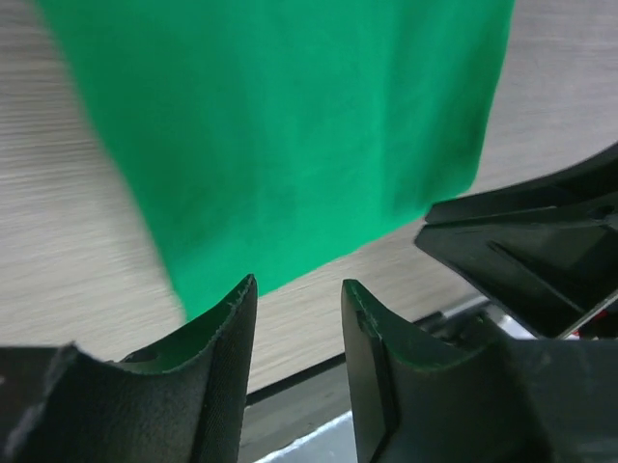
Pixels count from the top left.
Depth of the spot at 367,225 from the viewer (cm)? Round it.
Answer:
27 centimetres
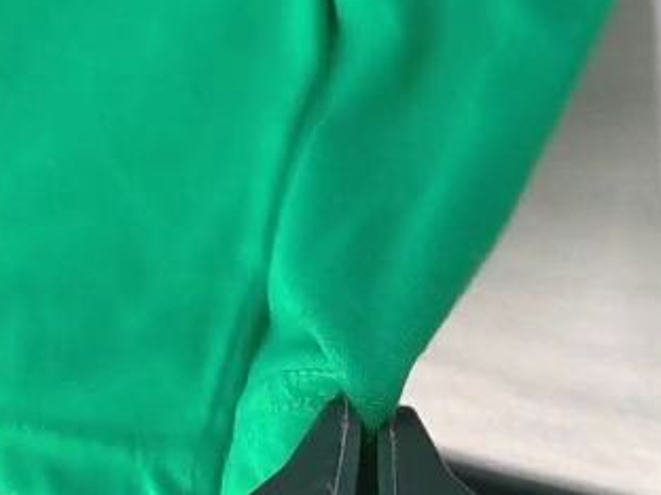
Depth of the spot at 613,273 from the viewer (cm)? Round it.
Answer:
24 centimetres
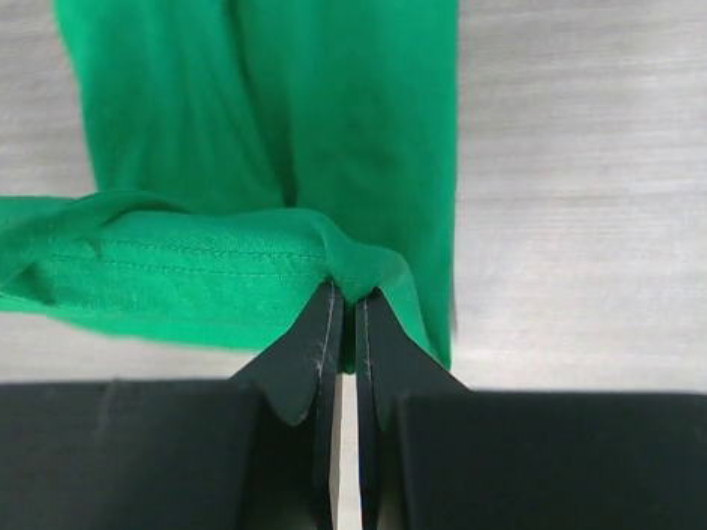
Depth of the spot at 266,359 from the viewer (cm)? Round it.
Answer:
9 centimetres
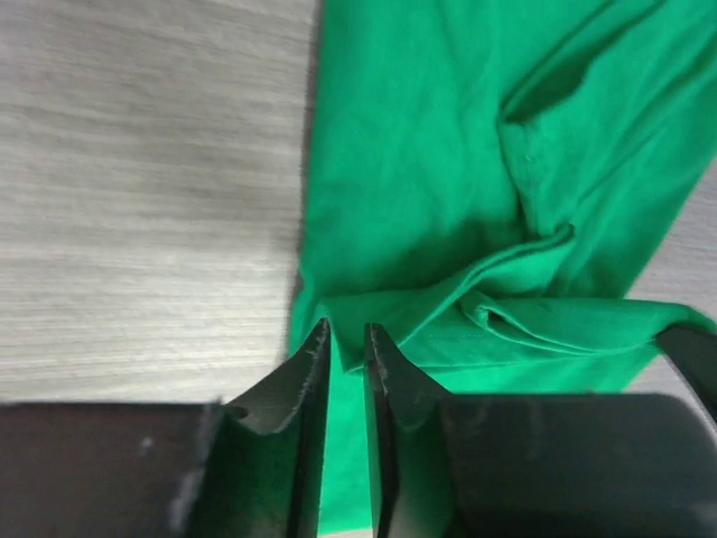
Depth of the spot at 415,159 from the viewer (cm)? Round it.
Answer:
17 centimetres
